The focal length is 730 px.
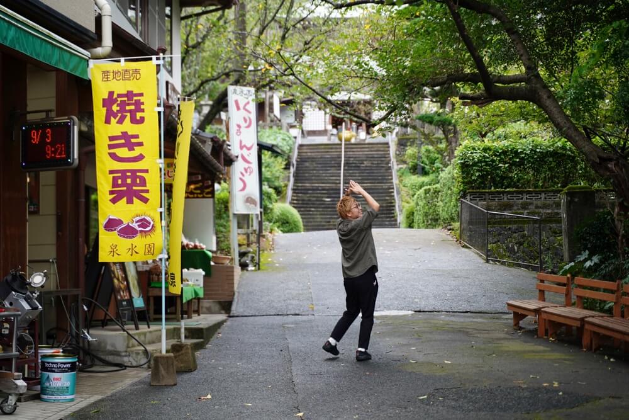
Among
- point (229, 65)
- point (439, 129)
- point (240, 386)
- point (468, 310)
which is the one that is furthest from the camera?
point (439, 129)

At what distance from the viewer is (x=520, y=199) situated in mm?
19812

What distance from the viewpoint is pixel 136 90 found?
8008 mm

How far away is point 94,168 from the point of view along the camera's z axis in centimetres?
1227

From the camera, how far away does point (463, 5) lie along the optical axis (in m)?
9.55

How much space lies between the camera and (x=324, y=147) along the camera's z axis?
4200 cm

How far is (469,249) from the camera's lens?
782 inches

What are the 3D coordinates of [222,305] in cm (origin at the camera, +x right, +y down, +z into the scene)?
(-172, 178, 1360)

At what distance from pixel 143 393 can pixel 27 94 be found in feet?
14.7

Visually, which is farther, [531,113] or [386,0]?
[531,113]

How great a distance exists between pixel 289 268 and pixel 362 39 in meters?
6.30

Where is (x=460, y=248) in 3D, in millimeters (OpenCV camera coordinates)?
(4046, 1062, 20125)

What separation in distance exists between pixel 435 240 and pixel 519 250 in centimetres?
330

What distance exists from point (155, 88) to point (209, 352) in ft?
12.0

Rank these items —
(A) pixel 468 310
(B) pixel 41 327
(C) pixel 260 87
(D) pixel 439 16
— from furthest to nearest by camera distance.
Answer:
1. (C) pixel 260 87
2. (A) pixel 468 310
3. (D) pixel 439 16
4. (B) pixel 41 327

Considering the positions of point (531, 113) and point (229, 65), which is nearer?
point (531, 113)

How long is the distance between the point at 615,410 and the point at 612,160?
12.3 feet

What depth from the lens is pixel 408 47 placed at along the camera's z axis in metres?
10.9

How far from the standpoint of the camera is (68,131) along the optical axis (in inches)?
302

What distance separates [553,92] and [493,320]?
380 cm

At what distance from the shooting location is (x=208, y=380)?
783 centimetres

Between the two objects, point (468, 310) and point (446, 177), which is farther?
point (446, 177)

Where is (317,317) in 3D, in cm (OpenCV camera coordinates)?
(5, 185, 1252)
